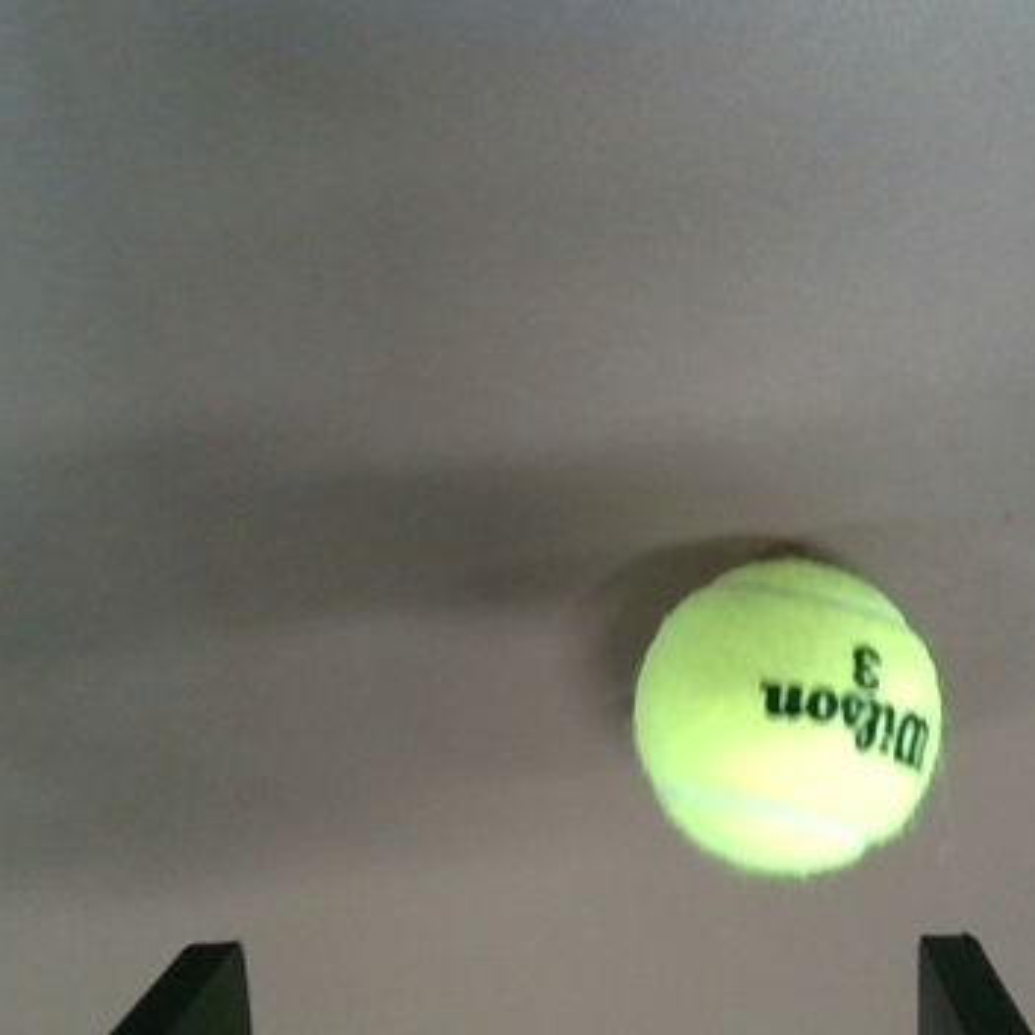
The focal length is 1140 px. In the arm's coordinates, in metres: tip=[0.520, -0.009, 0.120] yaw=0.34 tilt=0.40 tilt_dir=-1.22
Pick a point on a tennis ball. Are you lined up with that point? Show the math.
Tennis ball: pixel (786, 695)
Where the gripper would land: (604, 541)
Offset right in the picture ~ 0.037 m
Offset up in the picture ~ -0.007 m
Picture right, in the arm's axes = (cos(yaw), sin(yaw)) = (cos(0.34), sin(0.34)) = (0.943, 0.333)
Picture up, in the arm's axes = (-sin(yaw), cos(yaw)) = (-0.333, 0.943)
Move = offset right * picture right + offset up * picture up = 0.037 * (0.943, 0.333) + (-0.007) * (-0.333, 0.943) = (0.037, 0.006) m
Target = tip + move = (0.520, -0.009) + (0.037, 0.006) = (0.557, -0.003) m
Length of the move = sqrt(0.037**2 + 0.006**2) = 0.037 m
Lined up (within 0.02 m)? 0.037 >= 0.02, so no
